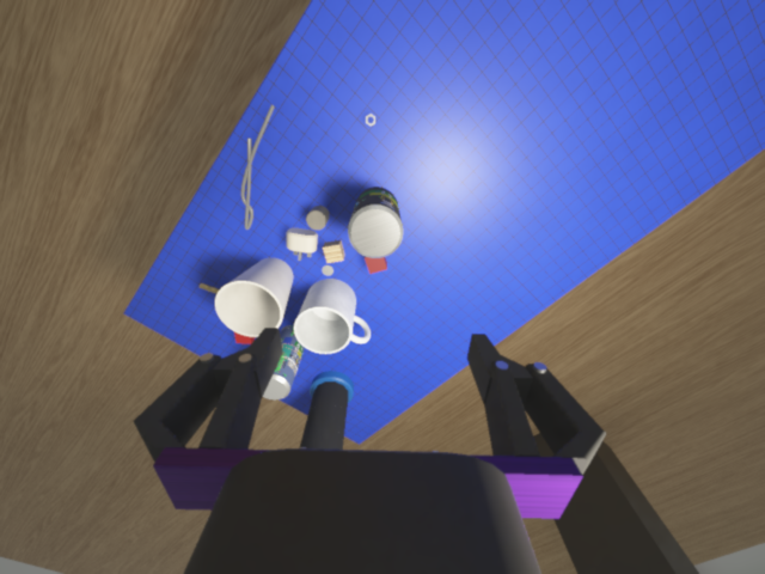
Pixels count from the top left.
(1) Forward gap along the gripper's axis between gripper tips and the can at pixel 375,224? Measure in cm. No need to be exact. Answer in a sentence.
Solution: The remaining forward travel before the fingers are even with the can at pixel 375,224 is 23 cm.
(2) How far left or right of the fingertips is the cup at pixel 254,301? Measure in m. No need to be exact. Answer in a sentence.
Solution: With respect to the gripper tips, the lateral displacement of the cup at pixel 254,301 is 0.21 m to the left.
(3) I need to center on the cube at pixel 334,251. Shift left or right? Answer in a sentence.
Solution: Horizontally, the cube at pixel 334,251 is offset from the gripper to the left.
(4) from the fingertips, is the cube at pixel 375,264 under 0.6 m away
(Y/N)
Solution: Y
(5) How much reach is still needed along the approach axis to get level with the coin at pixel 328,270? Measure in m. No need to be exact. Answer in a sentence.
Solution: Looking down the gripper's axis, the fingertips are behind the coin at pixel 328,270 by 0.35 m.
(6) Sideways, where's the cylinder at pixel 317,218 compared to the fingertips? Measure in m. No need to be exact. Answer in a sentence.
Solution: The lateral move that lines the hand up with the cylinder at pixel 317,218 is 0.09 m to the left.
